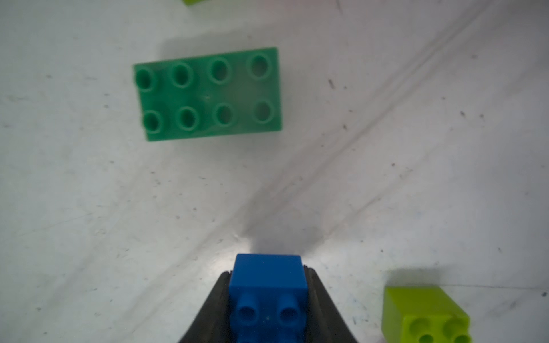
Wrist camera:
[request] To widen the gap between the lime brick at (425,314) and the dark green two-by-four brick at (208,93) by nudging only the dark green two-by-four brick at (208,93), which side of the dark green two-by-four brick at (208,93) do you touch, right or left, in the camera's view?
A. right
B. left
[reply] A.
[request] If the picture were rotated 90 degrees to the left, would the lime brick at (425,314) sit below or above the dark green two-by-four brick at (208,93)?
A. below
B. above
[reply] B.
